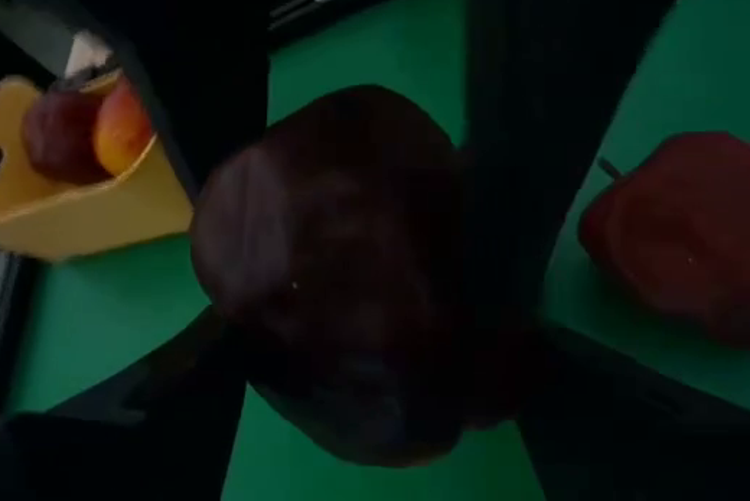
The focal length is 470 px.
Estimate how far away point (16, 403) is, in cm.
32.2
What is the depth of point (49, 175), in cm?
35.9
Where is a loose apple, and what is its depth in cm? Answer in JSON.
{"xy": [697, 241], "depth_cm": 15.0}
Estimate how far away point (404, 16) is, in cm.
31.6
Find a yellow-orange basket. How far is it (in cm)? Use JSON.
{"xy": [62, 198], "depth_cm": 27.0}
